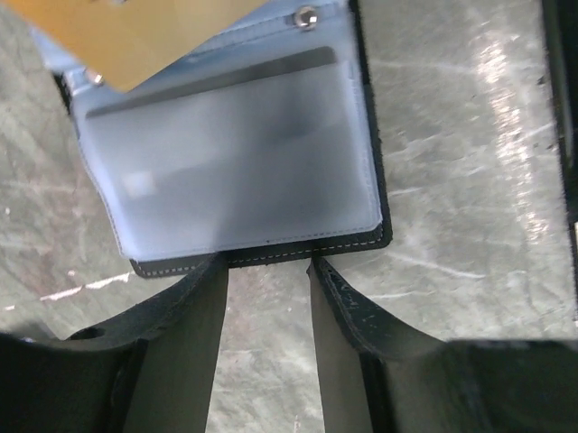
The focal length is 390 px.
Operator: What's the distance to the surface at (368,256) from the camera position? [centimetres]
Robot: Its depth is about 14.8 cm.
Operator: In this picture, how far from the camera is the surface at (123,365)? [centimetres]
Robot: Close to 5.3 cm.
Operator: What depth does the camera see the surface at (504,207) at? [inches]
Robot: Close to 5.3 in.
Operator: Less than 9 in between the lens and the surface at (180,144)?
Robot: Yes.
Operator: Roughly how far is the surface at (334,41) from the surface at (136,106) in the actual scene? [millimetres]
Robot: I'd say 65 mm.
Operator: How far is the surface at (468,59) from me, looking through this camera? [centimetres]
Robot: Looks like 11.7 cm.
